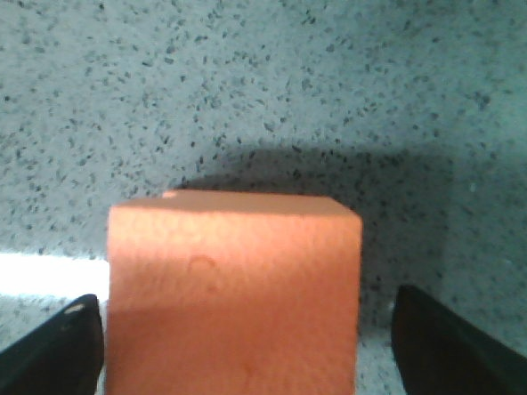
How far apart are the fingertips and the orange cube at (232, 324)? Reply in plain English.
Measured at the fingertips, my distance to the orange cube at (232, 324) is 1.4 centimetres.
